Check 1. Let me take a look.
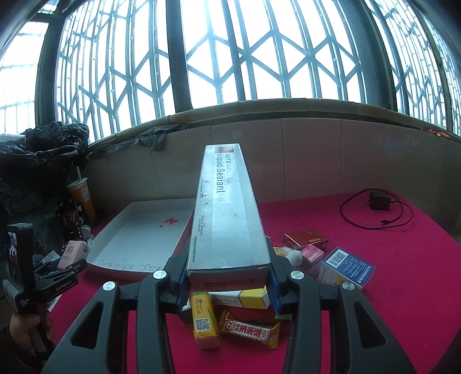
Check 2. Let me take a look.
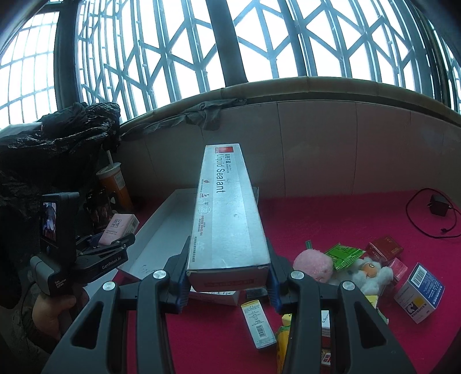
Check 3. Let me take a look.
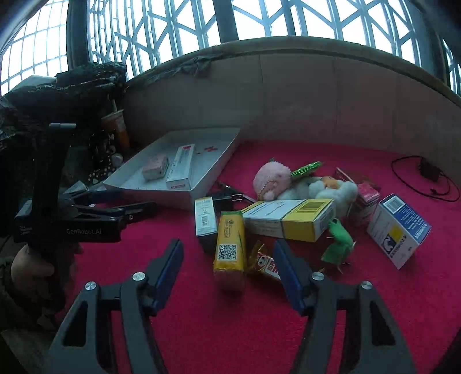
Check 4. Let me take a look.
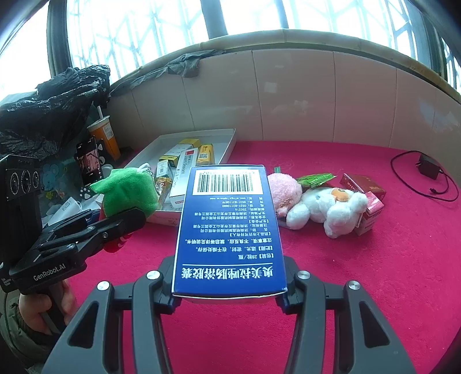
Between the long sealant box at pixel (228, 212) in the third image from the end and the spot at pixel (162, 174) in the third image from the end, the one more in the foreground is the long sealant box at pixel (228, 212) in the third image from the end.
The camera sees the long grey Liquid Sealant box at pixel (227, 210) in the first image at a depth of 11.1 centimetres.
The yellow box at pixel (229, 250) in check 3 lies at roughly 15.4 centimetres from the camera.
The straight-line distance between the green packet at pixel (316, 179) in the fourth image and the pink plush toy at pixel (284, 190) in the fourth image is 5.0 centimetres.
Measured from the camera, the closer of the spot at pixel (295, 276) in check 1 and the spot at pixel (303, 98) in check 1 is the spot at pixel (295, 276) in check 1.
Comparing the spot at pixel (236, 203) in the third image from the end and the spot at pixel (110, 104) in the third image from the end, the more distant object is the spot at pixel (110, 104) in the third image from the end.
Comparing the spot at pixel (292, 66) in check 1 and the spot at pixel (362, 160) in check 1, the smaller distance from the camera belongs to the spot at pixel (362, 160) in check 1.
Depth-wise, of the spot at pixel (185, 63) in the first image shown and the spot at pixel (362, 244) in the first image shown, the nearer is the spot at pixel (362, 244) in the first image shown.
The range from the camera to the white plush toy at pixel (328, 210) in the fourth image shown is 18.3 centimetres.
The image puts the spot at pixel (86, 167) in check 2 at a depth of 35.7 centimetres.
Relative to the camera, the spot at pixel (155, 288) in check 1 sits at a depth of 6.3 centimetres.
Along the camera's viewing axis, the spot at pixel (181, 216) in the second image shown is 47.0 centimetres out.
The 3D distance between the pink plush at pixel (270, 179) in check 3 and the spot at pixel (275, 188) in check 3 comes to 1.4 centimetres.
